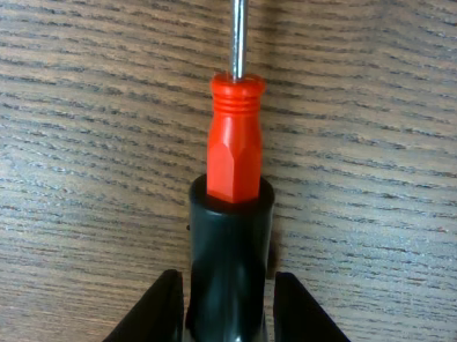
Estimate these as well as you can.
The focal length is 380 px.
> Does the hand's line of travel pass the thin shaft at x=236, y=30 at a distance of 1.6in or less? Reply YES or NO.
NO
